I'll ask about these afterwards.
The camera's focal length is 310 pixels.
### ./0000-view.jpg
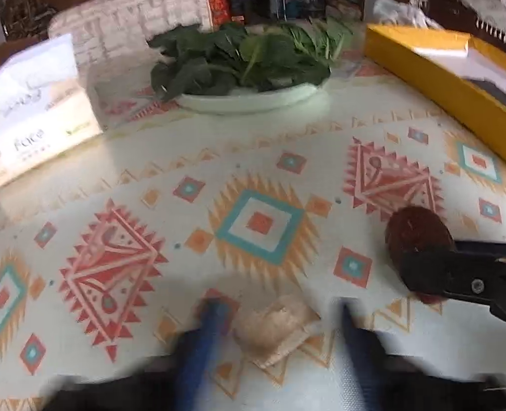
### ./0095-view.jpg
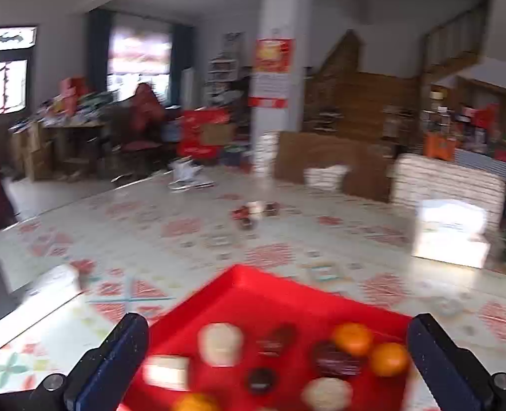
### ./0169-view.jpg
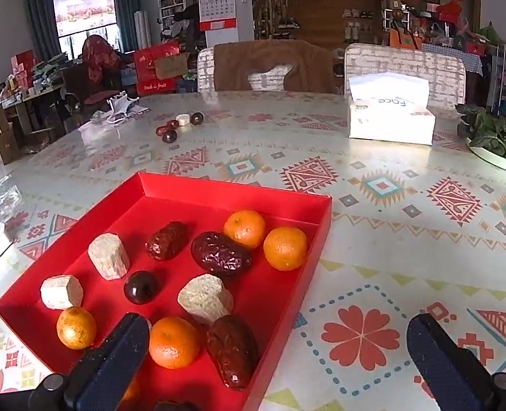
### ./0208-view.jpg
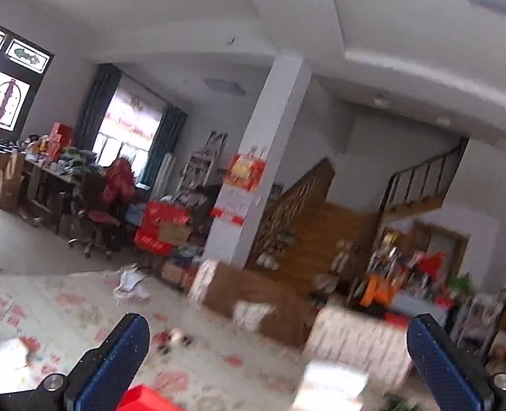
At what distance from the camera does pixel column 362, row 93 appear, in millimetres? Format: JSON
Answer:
{"estimate_mm": 3834}
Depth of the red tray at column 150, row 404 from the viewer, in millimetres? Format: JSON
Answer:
{"estimate_mm": 405}
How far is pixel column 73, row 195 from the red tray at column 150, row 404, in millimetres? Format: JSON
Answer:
{"estimate_mm": 3577}
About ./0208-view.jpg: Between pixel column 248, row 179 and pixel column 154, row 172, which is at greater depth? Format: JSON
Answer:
{"estimate": "pixel column 154, row 172"}
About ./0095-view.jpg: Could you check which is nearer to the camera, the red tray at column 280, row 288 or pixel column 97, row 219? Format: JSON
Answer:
{"estimate": "red tray at column 280, row 288"}
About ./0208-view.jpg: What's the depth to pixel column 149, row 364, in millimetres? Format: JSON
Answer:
{"estimate_mm": 536}
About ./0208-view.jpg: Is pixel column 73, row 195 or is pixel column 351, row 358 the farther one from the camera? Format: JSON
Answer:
{"estimate": "pixel column 73, row 195"}
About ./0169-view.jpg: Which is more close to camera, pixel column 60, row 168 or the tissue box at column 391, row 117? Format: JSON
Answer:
{"estimate": "tissue box at column 391, row 117"}
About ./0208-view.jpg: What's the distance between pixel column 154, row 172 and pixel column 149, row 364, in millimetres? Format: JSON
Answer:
{"estimate_mm": 6242}
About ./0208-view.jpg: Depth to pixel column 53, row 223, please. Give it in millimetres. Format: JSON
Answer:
{"estimate_mm": 3367}
